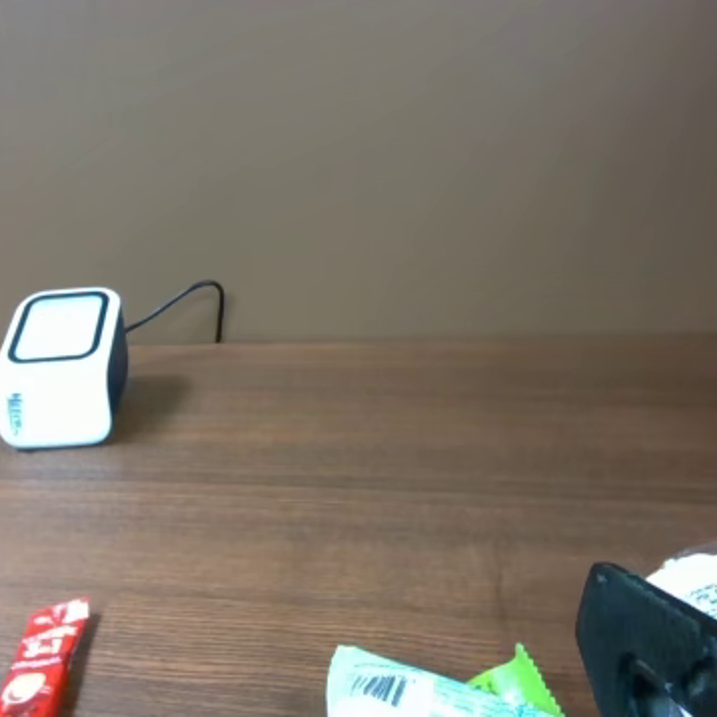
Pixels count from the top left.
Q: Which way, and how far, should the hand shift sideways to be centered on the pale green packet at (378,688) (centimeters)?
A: 3.9 cm to the right.
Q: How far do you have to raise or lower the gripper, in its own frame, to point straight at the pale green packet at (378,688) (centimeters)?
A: 13.4 cm down.
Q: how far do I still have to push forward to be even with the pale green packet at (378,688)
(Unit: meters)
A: Approx. 0.090 m.
